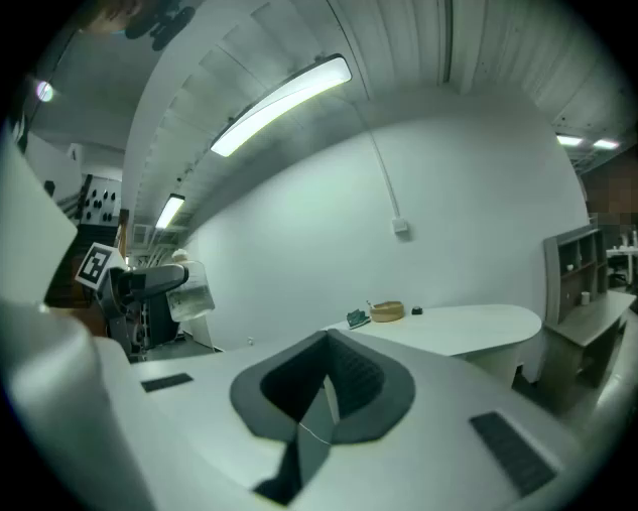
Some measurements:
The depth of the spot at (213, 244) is 2.168 m.
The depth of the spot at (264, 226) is 1.550 m.
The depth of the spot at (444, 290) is 0.786 m.
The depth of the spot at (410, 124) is 0.836 m.
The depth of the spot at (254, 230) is 1.634 m.
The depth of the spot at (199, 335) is 2.710 m.
